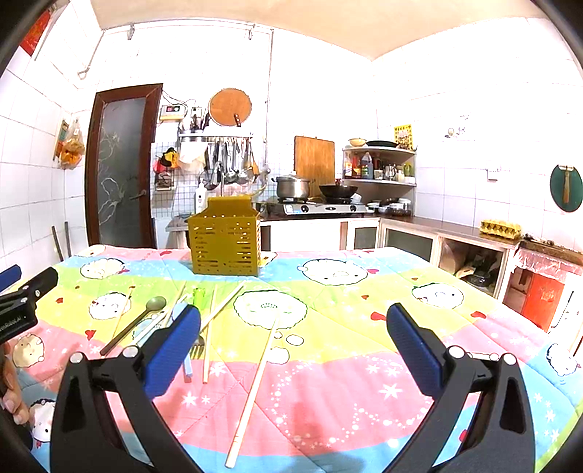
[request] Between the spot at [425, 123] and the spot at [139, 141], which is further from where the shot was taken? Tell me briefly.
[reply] the spot at [425, 123]
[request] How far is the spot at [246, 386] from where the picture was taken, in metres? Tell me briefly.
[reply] Close to 0.18 m.
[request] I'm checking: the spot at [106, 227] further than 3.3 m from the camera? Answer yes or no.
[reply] No.
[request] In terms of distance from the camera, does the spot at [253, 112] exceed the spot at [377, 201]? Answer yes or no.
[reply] No.
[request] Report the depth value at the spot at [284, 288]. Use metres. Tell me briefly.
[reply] 0.41 m or so.
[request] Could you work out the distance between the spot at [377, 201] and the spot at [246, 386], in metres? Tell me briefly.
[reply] They're about 2.36 m apart.
